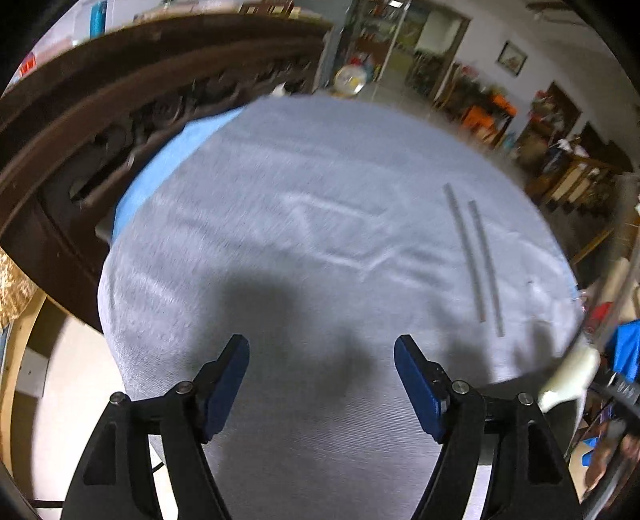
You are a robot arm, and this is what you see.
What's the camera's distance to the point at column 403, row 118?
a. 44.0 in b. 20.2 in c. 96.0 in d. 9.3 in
b. 20.2 in
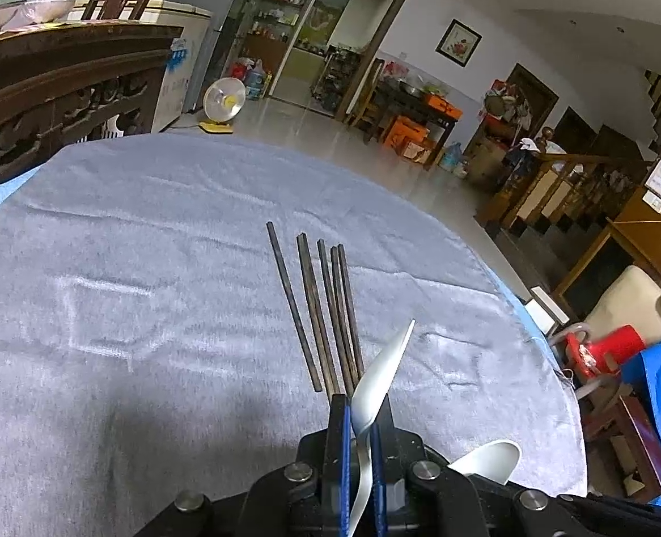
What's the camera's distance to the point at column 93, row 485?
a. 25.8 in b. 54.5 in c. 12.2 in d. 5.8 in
d. 5.8 in
